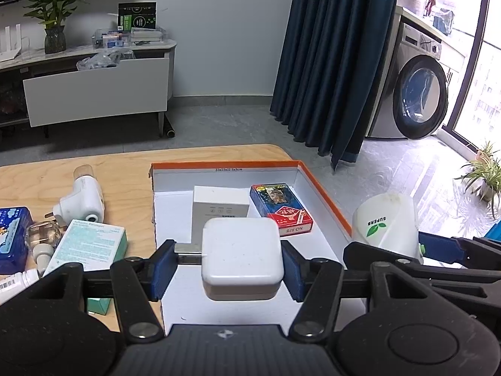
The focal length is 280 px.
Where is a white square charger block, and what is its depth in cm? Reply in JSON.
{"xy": [242, 258], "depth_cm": 12.4}
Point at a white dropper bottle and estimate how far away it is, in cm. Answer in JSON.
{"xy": [13, 284], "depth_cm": 18.1}
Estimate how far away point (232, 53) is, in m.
1.34
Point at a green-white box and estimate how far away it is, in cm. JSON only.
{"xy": [90, 245], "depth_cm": 23.5}
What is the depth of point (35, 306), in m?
0.06
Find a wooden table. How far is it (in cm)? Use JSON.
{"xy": [124, 166], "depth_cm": 39.1}
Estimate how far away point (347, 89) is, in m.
1.00
